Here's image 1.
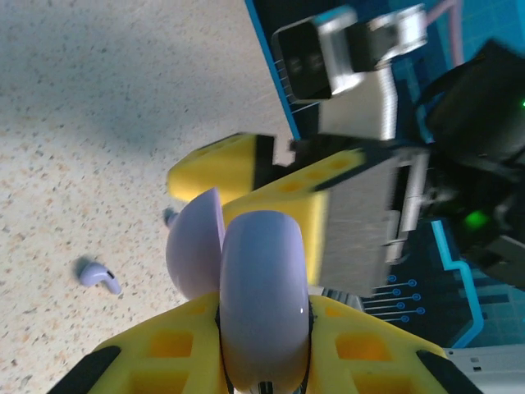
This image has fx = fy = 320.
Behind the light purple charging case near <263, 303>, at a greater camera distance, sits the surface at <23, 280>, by 11.8 centimetres.
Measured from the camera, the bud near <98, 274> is 21.1 centimetres away.
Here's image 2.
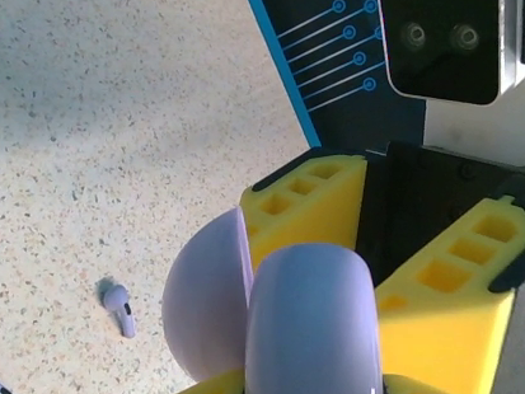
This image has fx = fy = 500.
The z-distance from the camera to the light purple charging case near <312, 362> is 6.5 centimetres.
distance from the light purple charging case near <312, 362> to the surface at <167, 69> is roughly 40.4 centimetres
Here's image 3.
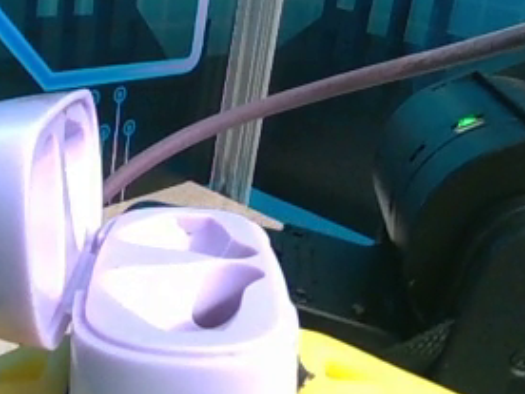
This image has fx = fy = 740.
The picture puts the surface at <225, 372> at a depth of 6.5 centimetres.
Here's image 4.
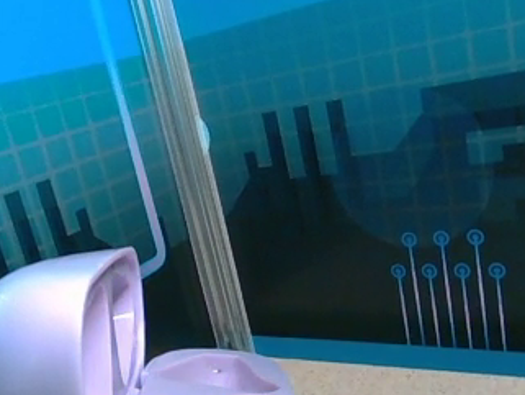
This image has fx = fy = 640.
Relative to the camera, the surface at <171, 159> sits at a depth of 84.2 centimetres.
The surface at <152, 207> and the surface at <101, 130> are 12.0 centimetres apart.
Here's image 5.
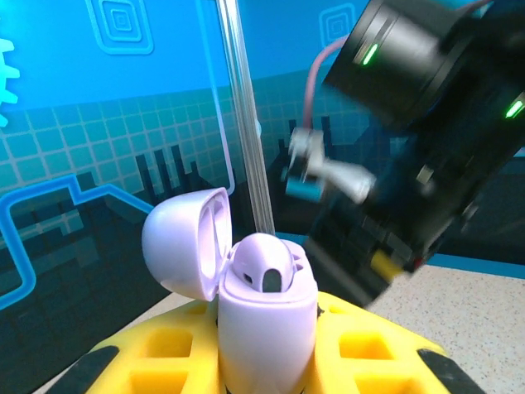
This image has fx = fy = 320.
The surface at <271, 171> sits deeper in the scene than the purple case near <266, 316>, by 80.4 centimetres.
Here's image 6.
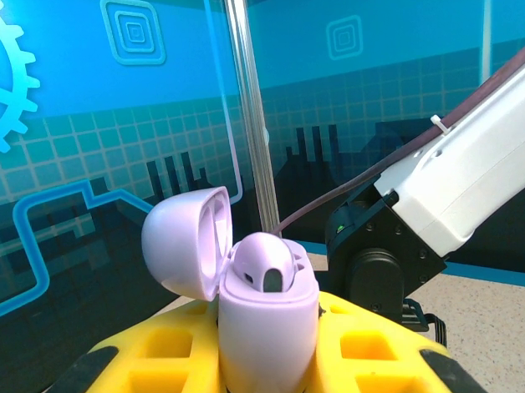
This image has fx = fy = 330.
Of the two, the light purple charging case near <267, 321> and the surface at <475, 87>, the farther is the surface at <475, 87>.
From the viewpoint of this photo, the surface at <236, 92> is 81.9 centimetres away.
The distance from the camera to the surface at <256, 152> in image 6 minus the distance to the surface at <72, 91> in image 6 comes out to 33.5 centimetres.
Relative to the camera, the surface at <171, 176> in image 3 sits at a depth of 87.6 centimetres.
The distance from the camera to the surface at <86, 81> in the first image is 25.3 centimetres.
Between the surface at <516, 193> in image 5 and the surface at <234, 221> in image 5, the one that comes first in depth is the surface at <516, 193> in image 5.
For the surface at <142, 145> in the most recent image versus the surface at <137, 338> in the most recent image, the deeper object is the surface at <142, 145> in the most recent image.
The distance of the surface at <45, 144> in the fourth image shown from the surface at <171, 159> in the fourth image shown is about 19.8 centimetres.
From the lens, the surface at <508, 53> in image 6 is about 52.1 centimetres away.
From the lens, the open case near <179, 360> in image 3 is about 6.4 centimetres away.
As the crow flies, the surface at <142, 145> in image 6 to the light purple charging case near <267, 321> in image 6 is 62.6 centimetres.
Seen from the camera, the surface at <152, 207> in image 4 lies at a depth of 81.2 centimetres.
